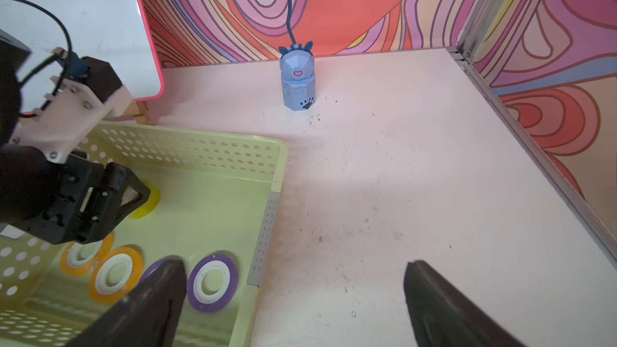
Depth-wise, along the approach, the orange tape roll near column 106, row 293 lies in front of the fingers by 9.6 cm.
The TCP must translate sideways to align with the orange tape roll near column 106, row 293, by 22.0 cm left.
